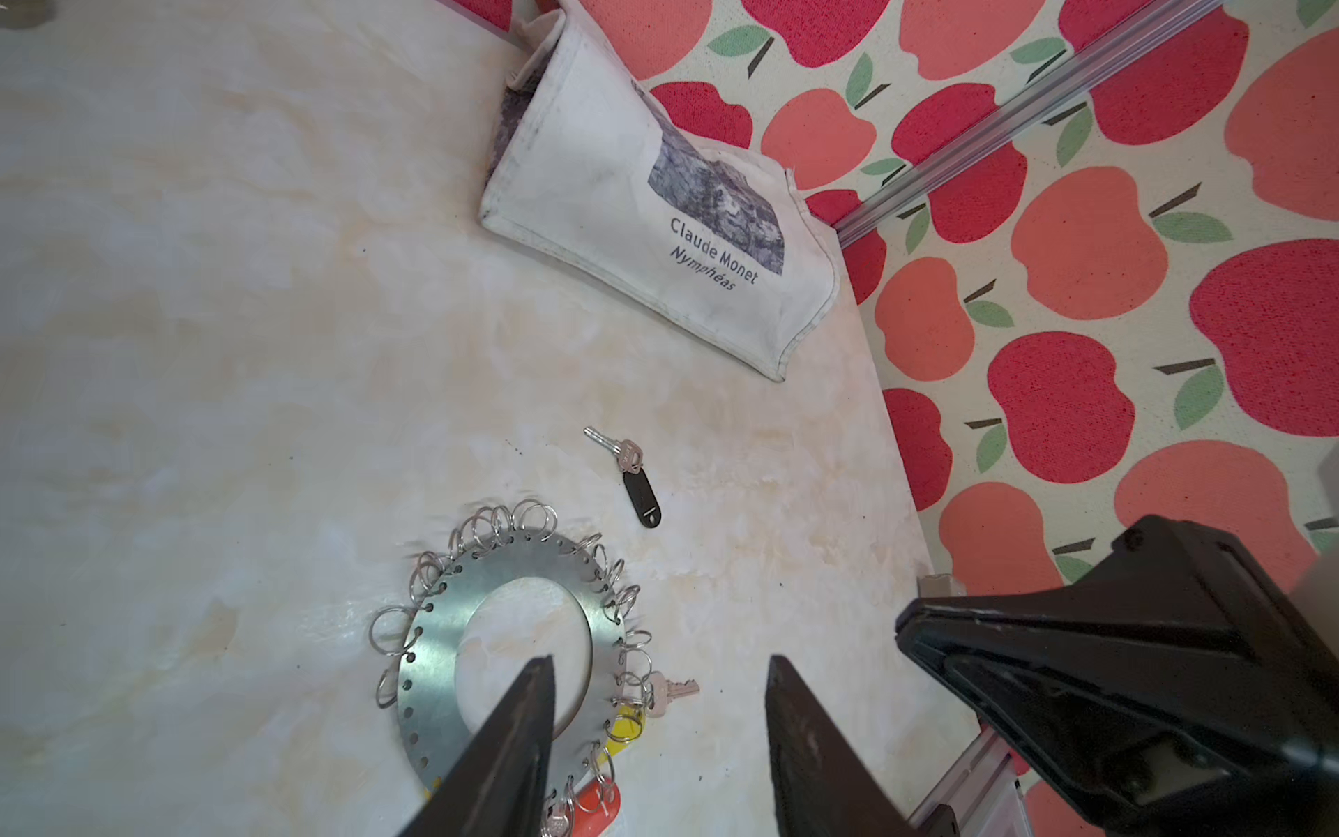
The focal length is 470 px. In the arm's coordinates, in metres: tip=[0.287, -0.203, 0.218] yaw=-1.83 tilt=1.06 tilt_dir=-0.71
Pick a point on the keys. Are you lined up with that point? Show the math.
Keys: at (637, 485)
Where the gripper would land if lowered straight down: (407, 663)
Gap right in the picture: about 0.142 m
Gap up in the picture: about 0.113 m
Picture right, in the arm's axes = (cos(yaw), sin(yaw)) = (cos(-1.83), sin(-1.83)) = (-0.256, -0.967)
Picture up, in the arm's axes = (-sin(yaw), cos(yaw)) = (0.967, -0.256)
Move = gap right * picture right + gap up * picture up = 0.142 * (-0.256, -0.967) + 0.113 * (0.967, -0.256) = (0.073, -0.166) m
New position = tip + move = (0.287, -0.203) + (0.073, -0.166) = (0.360, -0.369) m
Distance to move = sqrt(0.073^2 + (-0.166)^2) = 0.181 m
Lined up (within 0.02 m)? 0.181 >= 0.02, so no
